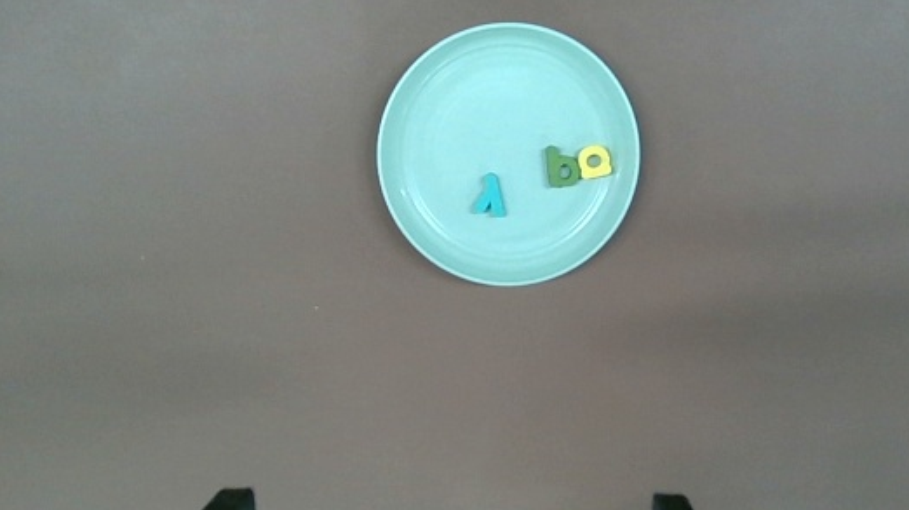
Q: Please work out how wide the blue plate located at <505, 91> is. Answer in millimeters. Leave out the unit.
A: 197
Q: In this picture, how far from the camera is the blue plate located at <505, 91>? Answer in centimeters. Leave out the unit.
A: 51.4
